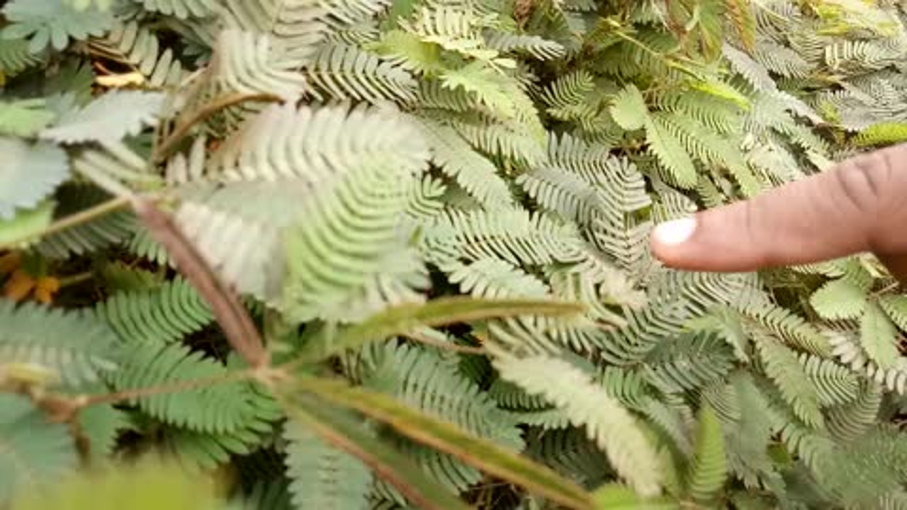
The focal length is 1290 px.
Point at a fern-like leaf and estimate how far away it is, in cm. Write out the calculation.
Position in the image: (590, 416)
Edges: (496, 359), (660, 476)
Size in pixels = sqrt((660 - 496)^2 + (476 - 359)^2) = 201 px
Actual size: about 3.7 cm
Depth = focal length * actual size / size in pixels = 1290 * 3.7 / 201 = 23.7 cm
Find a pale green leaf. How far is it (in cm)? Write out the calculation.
Position in the image: (879, 337)
Edges: (870, 303), (887, 367)
Size in pixels = sqrt((887 - 870)^2 + (367 - 303)^2) = 66 px
Actual size: about 1.9 cm
Depth = focal length * actual size / size in pixels = 1290 * 1.9 / 66 = 37.1 cm
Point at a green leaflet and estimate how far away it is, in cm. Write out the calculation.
Position in the image: (427, 320)
Edges: (303, 350), (577, 305)
Size in pixels = sqrt((577 - 303)^2 + (350 - 305)^2) = 278 px
Actual size: about 4.5 cm
Depth = focal length * actual size / size in pixels = 1290 * 4.5 / 278 = 20.9 cm
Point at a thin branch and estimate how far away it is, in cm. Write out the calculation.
Position in the image: (163, 390)
Edges: (82, 403), (254, 373)
Size in pixels = sqrt((254 - 82)^2 + (403 - 373)^2) = 175 px
Actual size: about 3.0 cm
Depth = focal length * actual size / size in pixels = 1290 * 3.0 / 175 = 22.1 cm
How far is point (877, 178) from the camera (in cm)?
26.3
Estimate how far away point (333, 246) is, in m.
0.21
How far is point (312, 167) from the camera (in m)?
0.23
